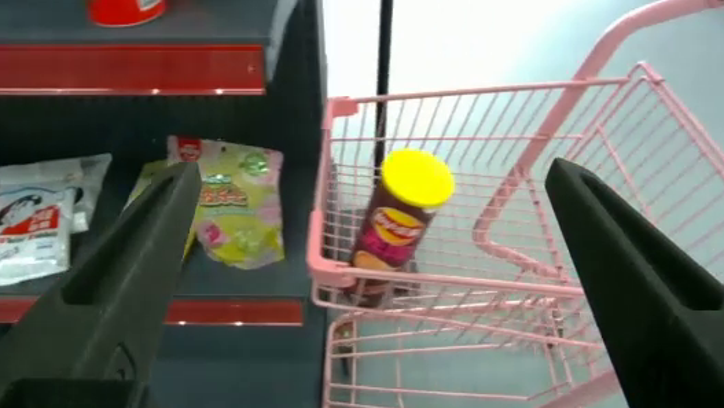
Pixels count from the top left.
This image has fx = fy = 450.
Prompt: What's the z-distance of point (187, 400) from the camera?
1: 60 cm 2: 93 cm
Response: 2

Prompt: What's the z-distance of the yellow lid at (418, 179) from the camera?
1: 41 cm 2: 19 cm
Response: 1

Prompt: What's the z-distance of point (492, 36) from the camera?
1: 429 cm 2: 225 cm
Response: 2

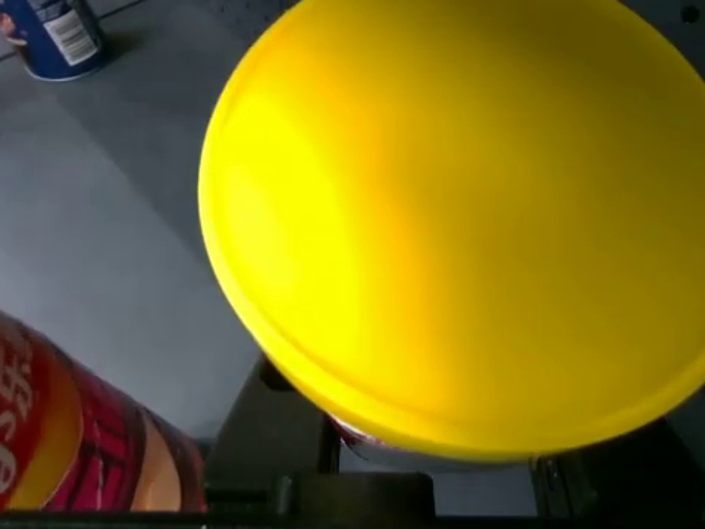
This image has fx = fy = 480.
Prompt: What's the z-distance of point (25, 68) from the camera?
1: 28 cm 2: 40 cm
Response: 2

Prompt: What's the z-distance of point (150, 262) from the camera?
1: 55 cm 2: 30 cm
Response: 2

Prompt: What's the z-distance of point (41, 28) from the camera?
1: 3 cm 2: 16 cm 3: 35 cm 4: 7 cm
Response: 3

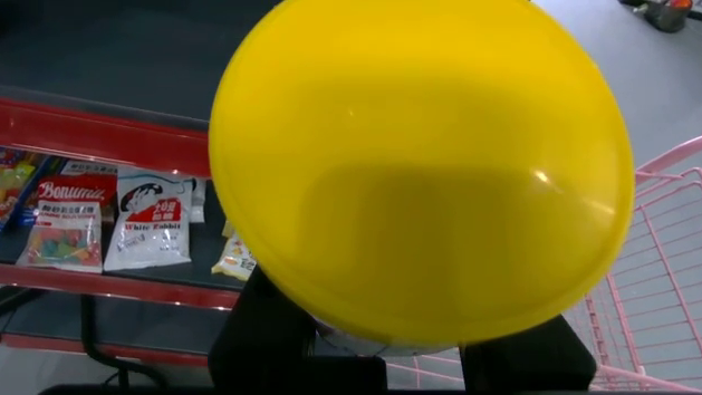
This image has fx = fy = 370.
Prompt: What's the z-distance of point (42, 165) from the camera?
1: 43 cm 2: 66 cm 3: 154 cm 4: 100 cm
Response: 2

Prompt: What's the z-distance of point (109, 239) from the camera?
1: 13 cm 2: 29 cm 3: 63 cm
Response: 3

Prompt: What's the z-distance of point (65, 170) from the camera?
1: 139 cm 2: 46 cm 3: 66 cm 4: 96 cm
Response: 3

